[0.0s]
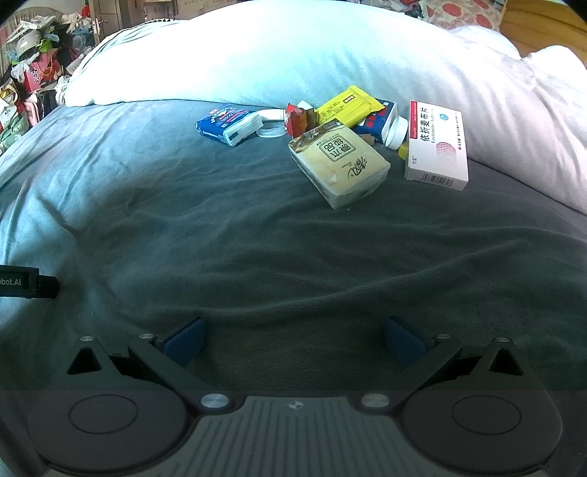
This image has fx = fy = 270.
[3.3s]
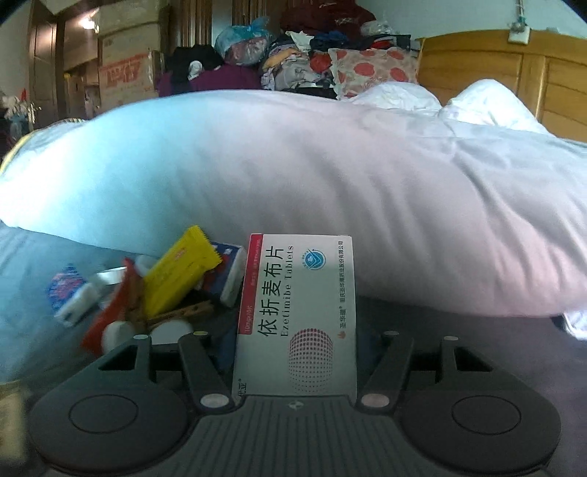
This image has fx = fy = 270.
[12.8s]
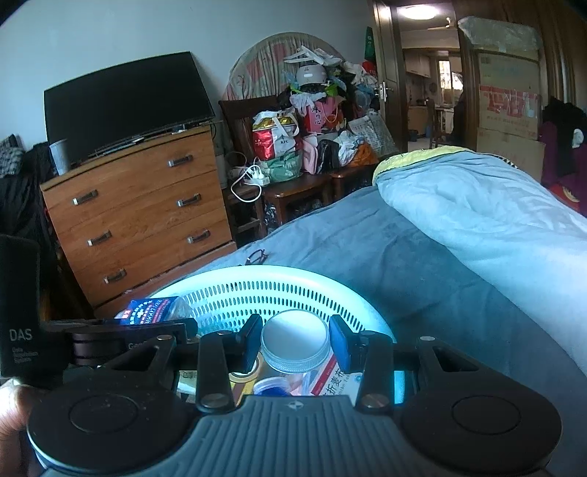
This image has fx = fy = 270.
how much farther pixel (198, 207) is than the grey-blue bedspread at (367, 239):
50.7 centimetres
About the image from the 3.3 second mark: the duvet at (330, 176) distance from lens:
20.7 centimetres
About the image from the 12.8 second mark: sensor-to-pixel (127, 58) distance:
100.2 centimetres
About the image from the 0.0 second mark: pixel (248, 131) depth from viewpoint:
29.4 centimetres
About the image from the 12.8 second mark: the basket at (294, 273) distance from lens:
42.6 centimetres
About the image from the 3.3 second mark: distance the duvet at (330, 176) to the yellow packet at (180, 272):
14.6 centimetres
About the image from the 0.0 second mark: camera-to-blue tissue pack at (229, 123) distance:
28.7 centimetres
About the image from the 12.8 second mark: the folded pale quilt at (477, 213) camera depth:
60.3 centimetres
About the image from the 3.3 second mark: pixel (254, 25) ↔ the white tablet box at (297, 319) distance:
190.4 centimetres
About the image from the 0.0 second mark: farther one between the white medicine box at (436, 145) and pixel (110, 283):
The white medicine box at (436, 145)
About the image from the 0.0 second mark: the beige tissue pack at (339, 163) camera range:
20.8 centimetres
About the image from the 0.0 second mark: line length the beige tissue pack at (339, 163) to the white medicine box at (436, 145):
10.7 centimetres
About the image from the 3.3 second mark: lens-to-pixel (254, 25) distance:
127.1 centimetres
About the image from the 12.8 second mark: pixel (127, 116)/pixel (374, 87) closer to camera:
Pixel (127, 116)
